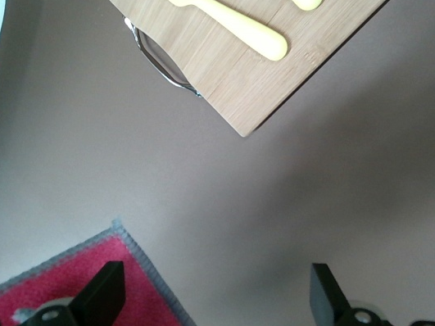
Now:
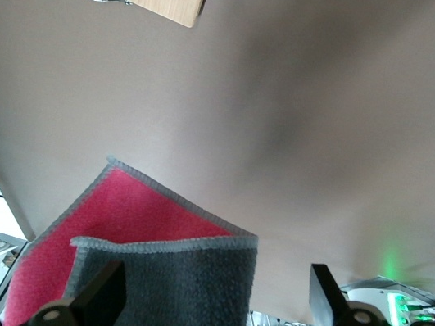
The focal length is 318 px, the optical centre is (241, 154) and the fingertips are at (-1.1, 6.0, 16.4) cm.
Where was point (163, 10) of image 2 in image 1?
[226, 113]
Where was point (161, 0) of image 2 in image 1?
[229, 105]
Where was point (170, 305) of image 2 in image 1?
out of view
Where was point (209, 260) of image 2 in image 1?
out of view
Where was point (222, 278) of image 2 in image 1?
out of view
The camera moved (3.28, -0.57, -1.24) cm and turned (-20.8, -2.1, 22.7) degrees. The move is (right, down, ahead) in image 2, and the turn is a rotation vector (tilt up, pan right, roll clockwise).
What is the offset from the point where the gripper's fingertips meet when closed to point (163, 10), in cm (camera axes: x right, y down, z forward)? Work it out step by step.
Match in image 1: (226, 113)
Lens distortion: small
With the camera's turn undone = (226, 113) rotated by (20.8, 2.1, -22.7) degrees = (195, -4)
Disparity in x = 195 - 163 = 32 px
Pixels from centre = 195 - 241 = -46 px
Depth = (focal length · move right - pixels from centre · move ahead) / disparity = (318 · 3.28 - (-46) · (-1.24)) / 32 = (1043.04 - 57.04) / 32 = 986 / 32 = 30.8 cm
Right of the camera = (x - centre x) · depth / focal length = (163 - 241) · 30.8 / 318 = -7.6 cm
Down from the camera = (y - centre y) · depth / focal length = (10 - 154) · 30.8 / 318 = -13.9 cm
Offset = (right, down, depth) - fingertips = (-7.6, -13.9, 30.8) - (-1.1, 6.0, 16.4) = (-6.5, -19.9, 14.4) cm
Is that point where the fingertips would close? no
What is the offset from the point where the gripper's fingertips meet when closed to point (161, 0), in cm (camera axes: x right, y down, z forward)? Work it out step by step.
Match in image 1: (229, 105)
Lens distortion: small
With the camera's turn undone = (229, 105) rotated by (20.8, 2.1, -22.7) degrees = (195, -15)
Disparity in x = 195 - 161 = 34 px
Pixels from centre = 195 - 241 = -46 px
Depth = (focal length · move right - pixels from centre · move ahead) / disparity = (318 · 3.28 - (-46) · (-1.24)) / 34 = (1043.04 - 57.04) / 34 = 986 / 34 = 29.0 cm
Right of the camera = (x - centre x) · depth / focal length = (161 - 241) · 29.0 / 318 = -7.3 cm
Down from the camera = (y - centre y) · depth / focal length = (0 - 154) · 29.0 / 318 = -14.0 cm
Offset = (right, down, depth) - fingertips = (-7.3, -14.0, 29.0) - (-1.1, 6.0, 16.4) = (-6.2, -20.0, 12.6) cm
Is that point where the fingertips would close? no
